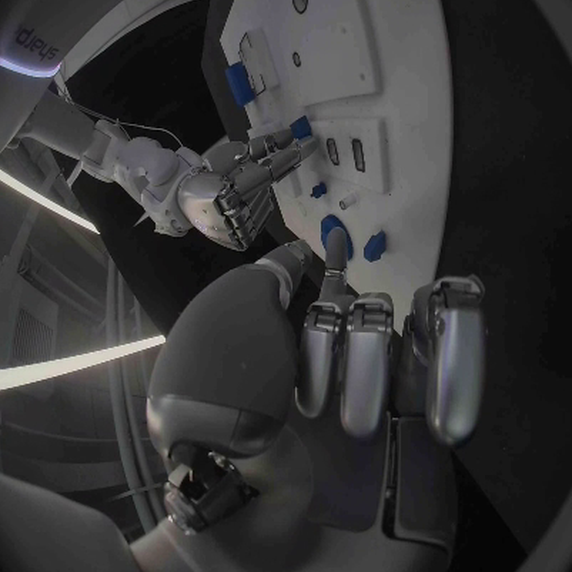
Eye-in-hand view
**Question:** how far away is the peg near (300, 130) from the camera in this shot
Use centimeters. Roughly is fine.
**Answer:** 18 cm.

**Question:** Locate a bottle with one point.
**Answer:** No bottle in this image.

